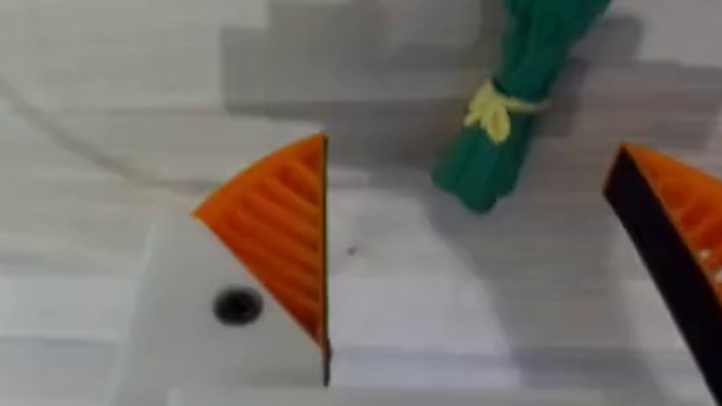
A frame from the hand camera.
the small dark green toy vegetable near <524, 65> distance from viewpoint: 208 mm
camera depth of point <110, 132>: 252 mm
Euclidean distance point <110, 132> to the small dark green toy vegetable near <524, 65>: 165 mm
